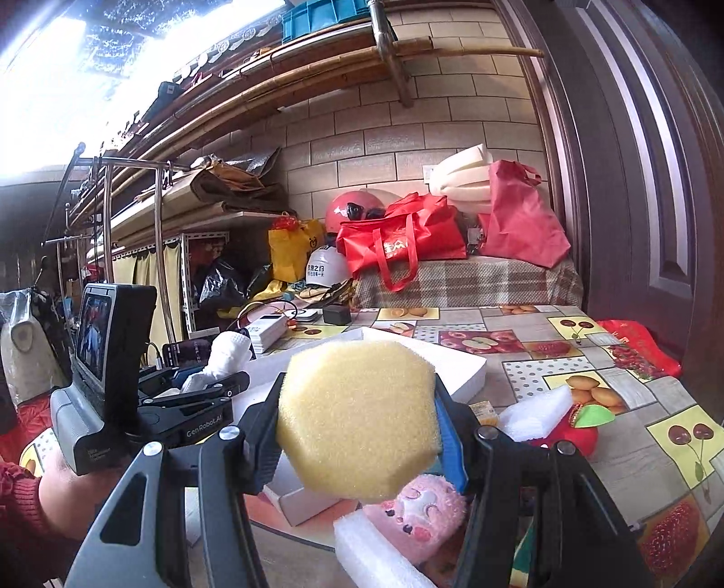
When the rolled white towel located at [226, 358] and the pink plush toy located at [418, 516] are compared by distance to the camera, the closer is the pink plush toy.
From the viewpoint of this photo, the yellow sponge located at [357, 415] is 3.4 inches away.
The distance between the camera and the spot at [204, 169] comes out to 30.7 inches.
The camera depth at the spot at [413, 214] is 32.3 inches.
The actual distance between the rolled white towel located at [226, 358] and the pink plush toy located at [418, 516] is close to 8.0 inches.
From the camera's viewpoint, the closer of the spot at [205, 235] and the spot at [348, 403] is the spot at [348, 403].
